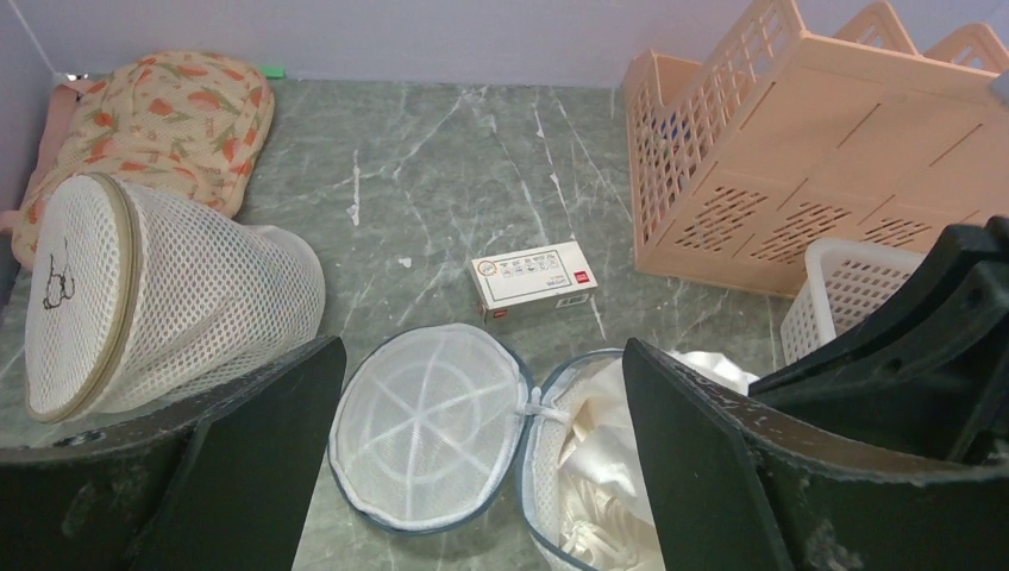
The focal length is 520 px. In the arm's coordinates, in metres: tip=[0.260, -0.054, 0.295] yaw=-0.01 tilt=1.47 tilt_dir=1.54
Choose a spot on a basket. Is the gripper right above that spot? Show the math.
Basket: at (807, 139)
Where the gripper would land: (434, 506)
Gap right in the picture ≈ 0.250 m
Gap up in the picture ≈ 0.238 m
Picture right, in the arm's axes = (cos(yaw), sin(yaw)) = (cos(-0.01), sin(-0.01)) = (1.000, -0.010)
Picture up, in the arm's axes = (-sin(yaw), cos(yaw)) = (0.010, 1.000)
Move = gap right × picture right + gap up × picture up = 0.250 × (1.000, -0.010) + 0.238 × (0.010, 1.000) = (0.252, 0.235) m
Goal = tip + move = (0.260, -0.054) + (0.252, 0.235) = (0.512, 0.181) m
Length of the move = √(0.252² + 0.235²) = 0.345 m
Lined up (within 0.02 m)? 0.345 ≥ 0.02, so no
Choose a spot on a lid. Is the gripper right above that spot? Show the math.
Lid: at (428, 425)
Where the gripper would land: (434, 506)
Gap right in the picture ≈ -0.009 m
Gap up in the picture ≈ 0.055 m
Picture right, in the arm's axes = (cos(yaw), sin(yaw)) = (cos(-0.01), sin(-0.01)) = (1.000, -0.010)
Picture up, in the arm's axes = (-sin(yaw), cos(yaw)) = (0.010, 1.000)
Move = gap right × picture right + gap up × picture up = -0.009 × (1.000, -0.010) + 0.055 × (0.010, 1.000) = (-0.008, 0.055) m
Goal = tip + move = (0.260, -0.054) + (-0.008, 0.055) = (0.252, 0.001) m
Length of the move = √((-0.008)² + 0.055²) = 0.056 m
Lined up (within 0.02 m)? 0.056 ≥ 0.02, so no
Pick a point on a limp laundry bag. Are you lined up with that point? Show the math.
Limp laundry bag: at (176, 297)
Where the gripper would land: (434, 506)
Gap right in the picture ≈ -0.173 m
Gap up in the picture ≈ 0.100 m
Picture right, in the arm's axes = (cos(yaw), sin(yaw)) = (cos(-0.01), sin(-0.01)) = (1.000, -0.010)
Picture up, in the arm's axes = (-sin(yaw), cos(yaw)) = (0.010, 1.000)
Move = gap right × picture right + gap up × picture up = -0.173 × (1.000, -0.010) + 0.100 × (0.010, 1.000) = (-0.172, 0.102) m
Goal = tip + move = (0.260, -0.054) + (-0.172, 0.102) = (0.088, 0.048) m
Length of the move = √((-0.172)² + 0.102²) = 0.200 m
Lined up (within 0.02 m)? 0.200 ≥ 0.02, so no
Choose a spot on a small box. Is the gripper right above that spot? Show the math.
Small box: at (537, 280)
Where the gripper would land: (434, 506)
Gap right in the picture ≈ 0.078 m
Gap up in the picture ≈ 0.200 m
Picture right, in the arm's axes = (cos(yaw), sin(yaw)) = (cos(-0.01), sin(-0.01)) = (1.000, -0.010)
Picture up, in the arm's axes = (-sin(yaw), cos(yaw)) = (0.010, 1.000)
Move = gap right × picture right + gap up × picture up = 0.078 × (1.000, -0.010) + 0.200 × (0.010, 1.000) = (0.080, 0.199) m
Goal = tip + move = (0.260, -0.054) + (0.080, 0.199) = (0.340, 0.145) m
Length of the move = √(0.080² + 0.199²) = 0.214 m
Lined up (within 0.02 m)? 0.214 ≥ 0.02, so no
